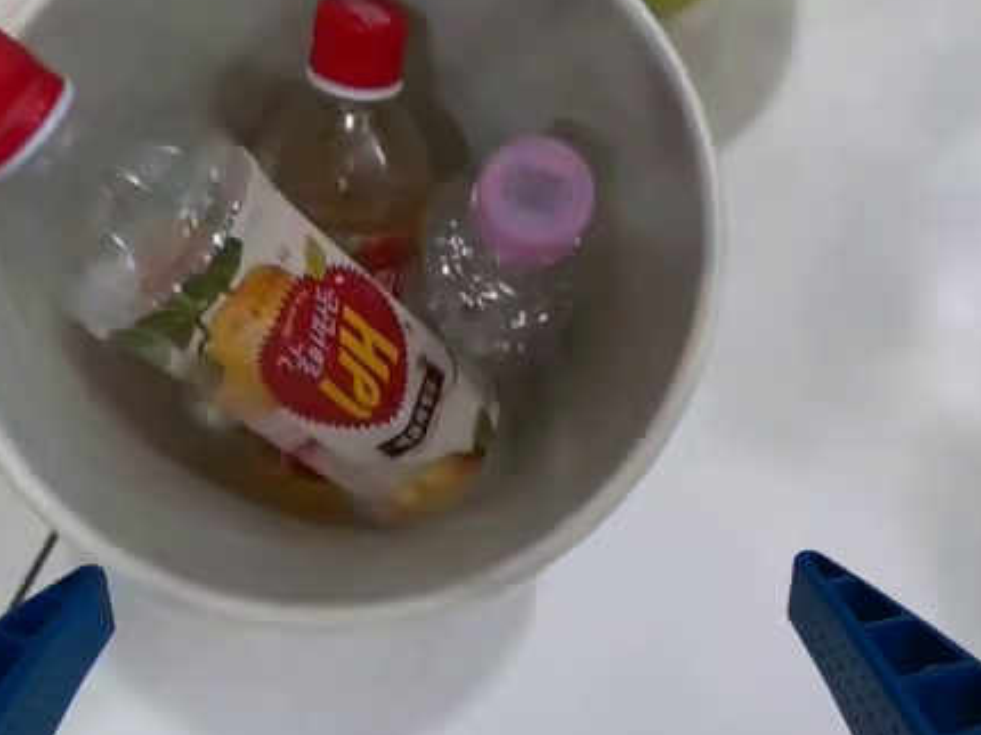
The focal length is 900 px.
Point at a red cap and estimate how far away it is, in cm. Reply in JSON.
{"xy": [361, 42], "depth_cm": 27.8}
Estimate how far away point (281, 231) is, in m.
0.258
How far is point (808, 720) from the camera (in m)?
0.433
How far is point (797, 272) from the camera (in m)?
0.472
